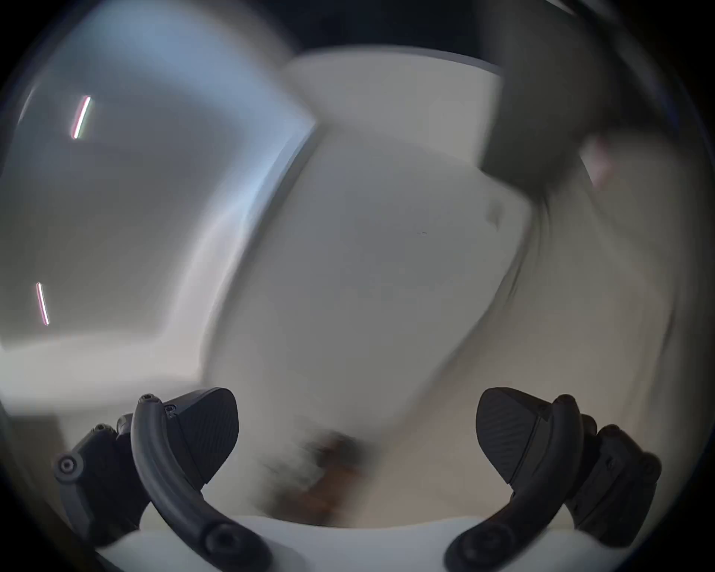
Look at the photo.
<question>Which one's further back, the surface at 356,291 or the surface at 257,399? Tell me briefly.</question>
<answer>The surface at 257,399, it's more distant.</answer>
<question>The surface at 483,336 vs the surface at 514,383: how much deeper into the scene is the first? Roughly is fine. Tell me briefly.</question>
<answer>49 cm more distance.</answer>
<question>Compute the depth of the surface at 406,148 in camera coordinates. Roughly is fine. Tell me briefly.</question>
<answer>It's about 141 cm away.</answer>
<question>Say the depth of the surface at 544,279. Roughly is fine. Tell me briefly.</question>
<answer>That's 63 cm.</answer>
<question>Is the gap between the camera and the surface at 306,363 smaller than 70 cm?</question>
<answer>No.</answer>
